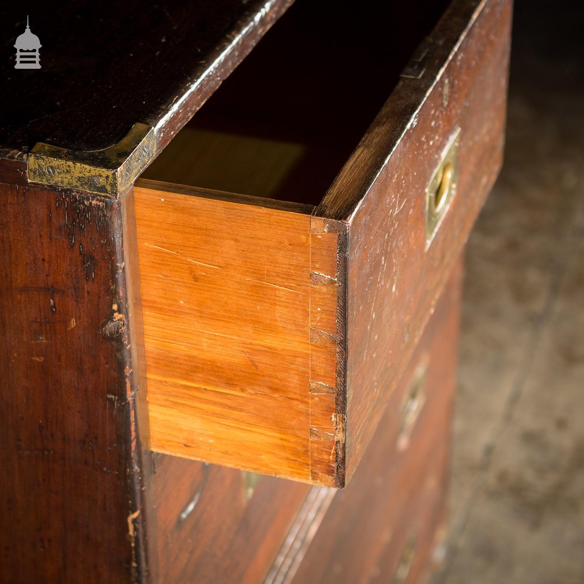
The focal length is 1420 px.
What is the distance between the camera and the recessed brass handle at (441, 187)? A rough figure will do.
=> 38 inches
